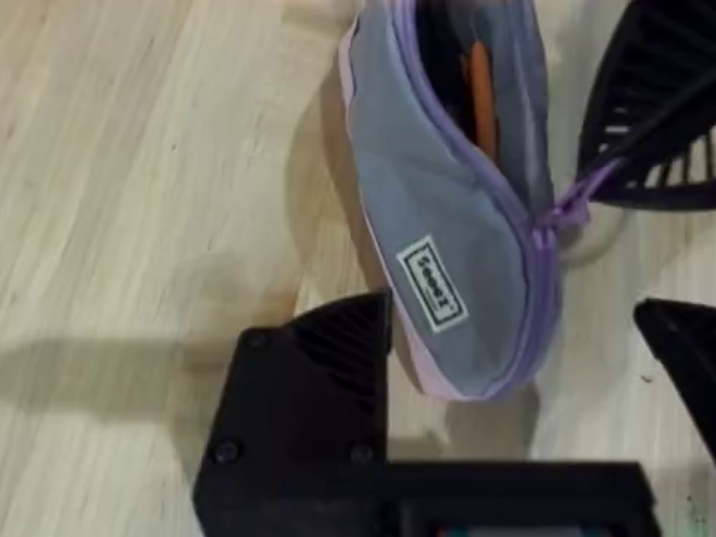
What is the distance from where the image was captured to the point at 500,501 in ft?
0.30

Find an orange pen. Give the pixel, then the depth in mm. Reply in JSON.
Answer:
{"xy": [481, 97], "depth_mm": 241}

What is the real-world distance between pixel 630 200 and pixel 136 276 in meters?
0.21

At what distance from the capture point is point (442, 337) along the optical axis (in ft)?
0.83

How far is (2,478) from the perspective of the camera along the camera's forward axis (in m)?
0.23

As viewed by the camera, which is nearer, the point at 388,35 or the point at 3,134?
the point at 388,35

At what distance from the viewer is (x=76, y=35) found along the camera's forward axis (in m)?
0.28

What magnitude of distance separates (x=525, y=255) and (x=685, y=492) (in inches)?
8.61

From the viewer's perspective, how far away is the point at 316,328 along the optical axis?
0.17 m

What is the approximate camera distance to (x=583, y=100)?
37.7 centimetres

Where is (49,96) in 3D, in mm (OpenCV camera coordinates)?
(-147, -82, 271)

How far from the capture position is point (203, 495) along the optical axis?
10.9cm

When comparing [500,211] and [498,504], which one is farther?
[500,211]

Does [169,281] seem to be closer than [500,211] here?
No

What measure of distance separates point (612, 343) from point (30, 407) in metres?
0.31

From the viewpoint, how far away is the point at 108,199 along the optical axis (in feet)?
0.87

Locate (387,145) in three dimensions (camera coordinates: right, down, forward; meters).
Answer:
(0.014, -0.056, 0.247)

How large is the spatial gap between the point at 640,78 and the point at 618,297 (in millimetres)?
214

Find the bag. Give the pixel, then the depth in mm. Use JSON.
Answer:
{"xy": [452, 224], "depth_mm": 237}
